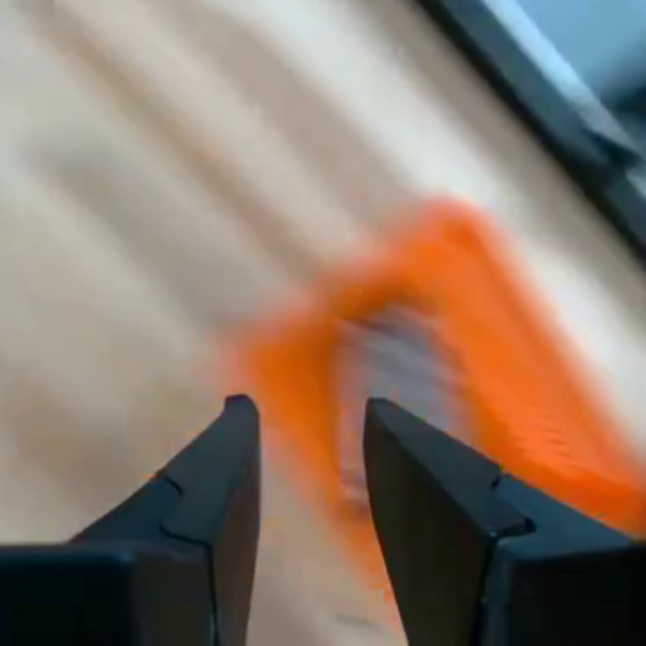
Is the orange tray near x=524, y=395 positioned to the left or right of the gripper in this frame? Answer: right
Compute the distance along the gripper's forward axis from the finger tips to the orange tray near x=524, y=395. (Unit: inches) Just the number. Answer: 5.3
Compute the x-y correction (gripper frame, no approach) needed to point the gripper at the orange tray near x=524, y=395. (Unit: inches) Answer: right 4.1 and down 2.6
